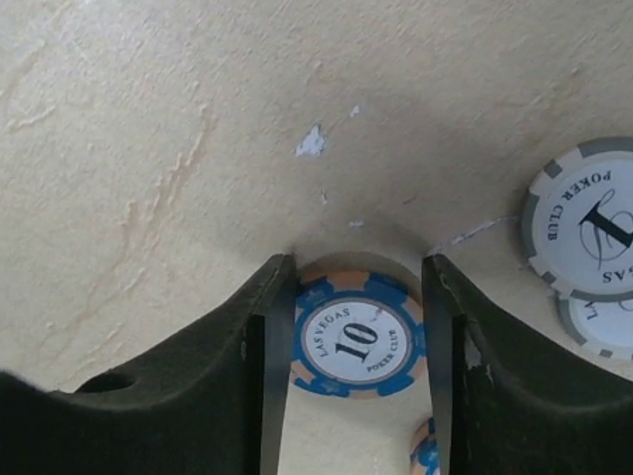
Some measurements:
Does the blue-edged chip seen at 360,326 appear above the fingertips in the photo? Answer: no
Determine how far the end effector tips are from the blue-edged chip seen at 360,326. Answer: 16 mm
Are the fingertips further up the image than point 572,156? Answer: no
